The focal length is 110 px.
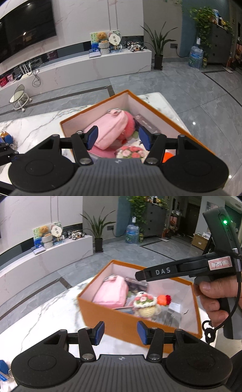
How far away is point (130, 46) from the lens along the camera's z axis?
1447 millimetres

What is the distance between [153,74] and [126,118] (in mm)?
1338

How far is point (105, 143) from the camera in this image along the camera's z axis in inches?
9.62

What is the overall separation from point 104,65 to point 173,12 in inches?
57.78

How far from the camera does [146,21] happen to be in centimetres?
131.5

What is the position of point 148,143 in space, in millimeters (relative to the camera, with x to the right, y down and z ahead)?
(27, 38, 99)

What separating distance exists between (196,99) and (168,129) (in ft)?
3.556

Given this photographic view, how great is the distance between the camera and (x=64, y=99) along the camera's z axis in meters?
1.192

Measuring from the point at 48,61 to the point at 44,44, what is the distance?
0.887 feet

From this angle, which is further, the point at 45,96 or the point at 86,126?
the point at 45,96

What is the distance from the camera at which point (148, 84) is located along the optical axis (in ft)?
4.241

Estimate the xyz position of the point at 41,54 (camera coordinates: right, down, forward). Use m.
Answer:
(-1.103, -0.684, 1.233)

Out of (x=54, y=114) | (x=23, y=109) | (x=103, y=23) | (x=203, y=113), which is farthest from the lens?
(x=103, y=23)

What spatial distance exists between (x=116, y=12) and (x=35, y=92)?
1577 millimetres

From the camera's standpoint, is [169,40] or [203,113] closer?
[203,113]

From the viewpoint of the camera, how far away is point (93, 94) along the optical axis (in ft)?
4.012

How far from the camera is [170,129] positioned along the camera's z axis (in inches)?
9.57

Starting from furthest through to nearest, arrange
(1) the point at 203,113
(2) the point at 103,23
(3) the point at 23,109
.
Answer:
(2) the point at 103,23
(3) the point at 23,109
(1) the point at 203,113

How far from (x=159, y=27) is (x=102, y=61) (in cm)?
106.5

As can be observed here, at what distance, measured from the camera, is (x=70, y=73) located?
130.8 cm

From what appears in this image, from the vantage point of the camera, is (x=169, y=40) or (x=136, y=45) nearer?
(x=169, y=40)

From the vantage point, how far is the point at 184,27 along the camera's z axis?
4.695ft

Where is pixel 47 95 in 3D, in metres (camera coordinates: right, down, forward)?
(-0.938, -0.090, 1.296)
